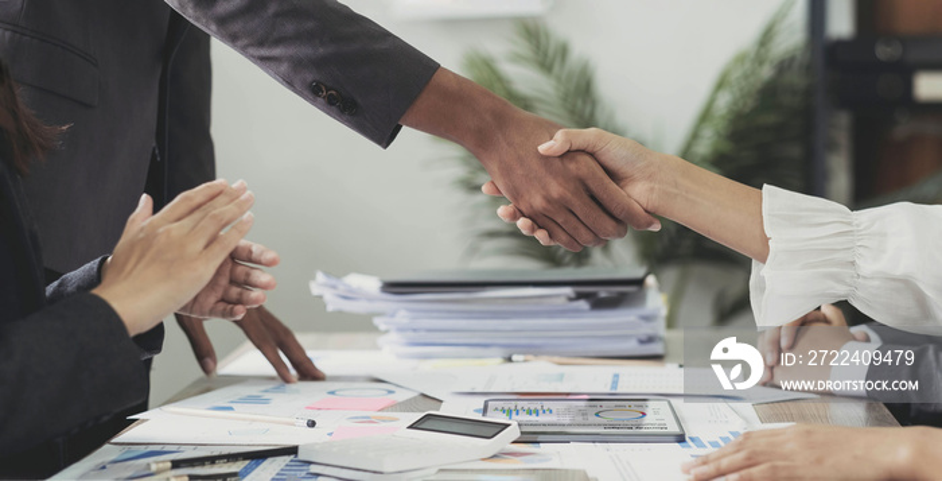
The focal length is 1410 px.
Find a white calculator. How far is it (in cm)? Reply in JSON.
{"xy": [416, 445], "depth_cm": 110.1}
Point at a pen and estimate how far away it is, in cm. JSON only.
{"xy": [241, 417], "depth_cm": 124.8}
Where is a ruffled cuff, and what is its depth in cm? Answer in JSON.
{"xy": [802, 256], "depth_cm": 129.1}
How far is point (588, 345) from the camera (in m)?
1.566
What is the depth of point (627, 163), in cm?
151.7
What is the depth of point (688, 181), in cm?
146.7
